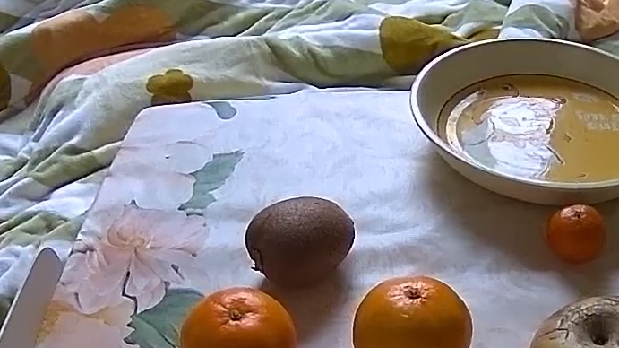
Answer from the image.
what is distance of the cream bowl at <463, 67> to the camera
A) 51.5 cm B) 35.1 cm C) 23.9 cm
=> A
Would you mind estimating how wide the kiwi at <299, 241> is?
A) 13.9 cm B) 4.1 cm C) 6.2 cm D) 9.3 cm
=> C
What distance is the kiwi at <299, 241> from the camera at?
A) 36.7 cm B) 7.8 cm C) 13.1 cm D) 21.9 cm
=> A
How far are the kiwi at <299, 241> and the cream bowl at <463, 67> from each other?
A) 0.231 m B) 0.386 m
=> A
